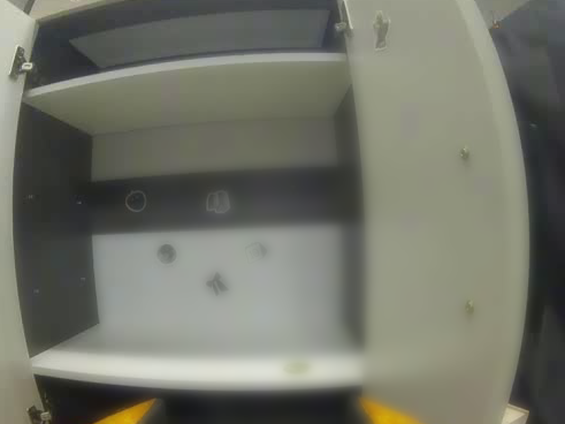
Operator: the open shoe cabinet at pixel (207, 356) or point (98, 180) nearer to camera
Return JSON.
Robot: {"estimate": "open shoe cabinet at pixel (207, 356)"}
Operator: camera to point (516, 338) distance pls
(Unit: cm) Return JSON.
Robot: {"estimate_cm": 13.8}
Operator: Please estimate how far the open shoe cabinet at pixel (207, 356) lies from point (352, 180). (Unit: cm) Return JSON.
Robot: {"estimate_cm": 37.2}
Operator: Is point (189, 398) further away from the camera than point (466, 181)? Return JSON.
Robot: {"estimate": true}
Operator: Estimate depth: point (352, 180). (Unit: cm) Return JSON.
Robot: {"estimate_cm": 57.4}
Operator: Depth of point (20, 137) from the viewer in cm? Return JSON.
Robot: {"estimate_cm": 41.7}
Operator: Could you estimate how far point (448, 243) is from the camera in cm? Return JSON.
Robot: {"estimate_cm": 20.7}
